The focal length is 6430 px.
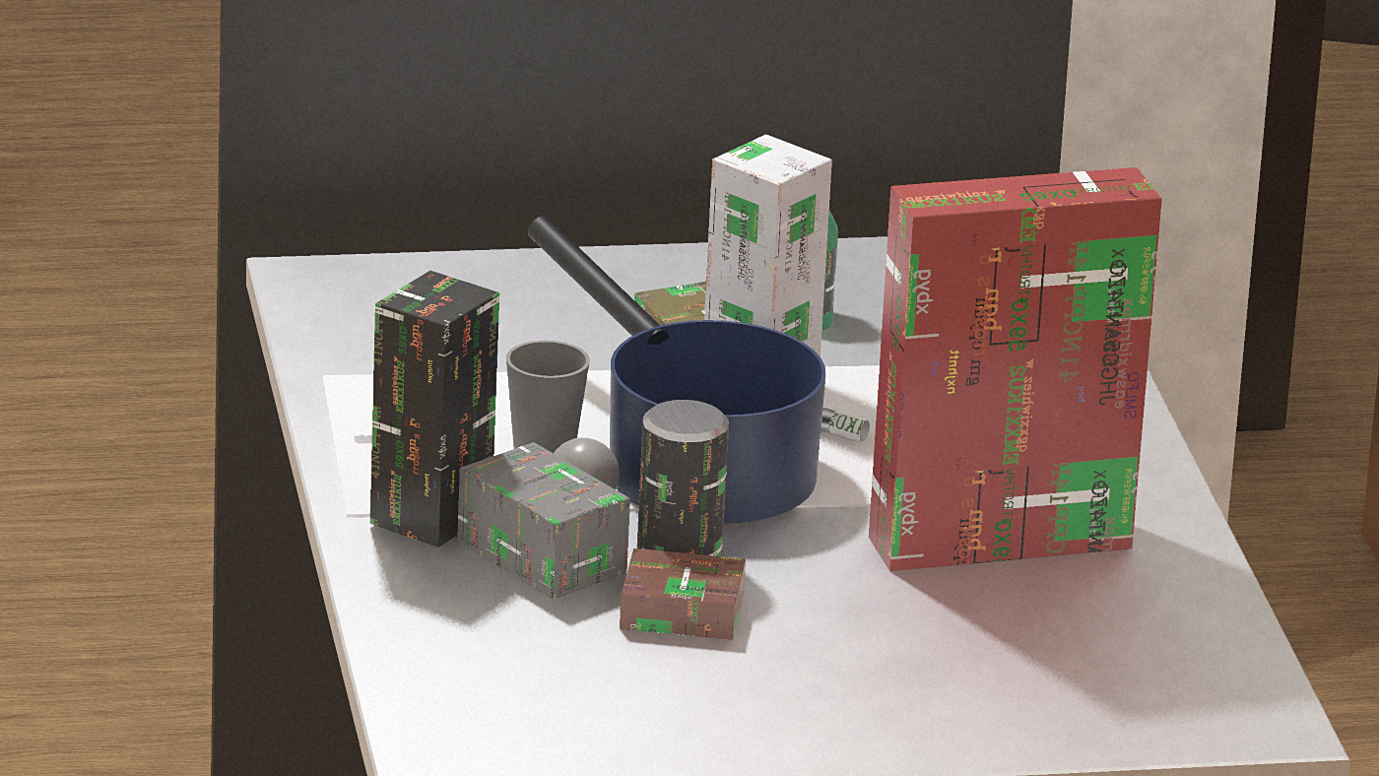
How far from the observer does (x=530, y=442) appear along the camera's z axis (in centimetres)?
507.2

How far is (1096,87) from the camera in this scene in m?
6.114

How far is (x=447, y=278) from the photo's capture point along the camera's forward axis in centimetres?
496.0

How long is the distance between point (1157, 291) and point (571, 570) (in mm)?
1440

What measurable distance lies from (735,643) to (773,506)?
206 mm

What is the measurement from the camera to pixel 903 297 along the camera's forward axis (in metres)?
4.879

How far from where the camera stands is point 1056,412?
16.241ft

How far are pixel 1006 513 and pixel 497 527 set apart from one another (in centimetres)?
39.4

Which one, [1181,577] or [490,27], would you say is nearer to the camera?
[1181,577]

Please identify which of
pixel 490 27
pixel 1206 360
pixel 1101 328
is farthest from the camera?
pixel 1206 360

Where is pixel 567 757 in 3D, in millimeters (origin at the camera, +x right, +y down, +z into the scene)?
(-89, 270, 4696)

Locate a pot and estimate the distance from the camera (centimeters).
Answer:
(718, 374), 515.2 centimeters

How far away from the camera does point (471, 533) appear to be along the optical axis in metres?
4.970

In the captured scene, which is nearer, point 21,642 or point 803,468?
point 803,468

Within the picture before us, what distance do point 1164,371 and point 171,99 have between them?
1765mm

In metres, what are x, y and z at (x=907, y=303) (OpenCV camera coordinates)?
(0.165, -0.064, 4.871)

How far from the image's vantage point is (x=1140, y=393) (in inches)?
195.40

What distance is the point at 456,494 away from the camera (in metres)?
4.972
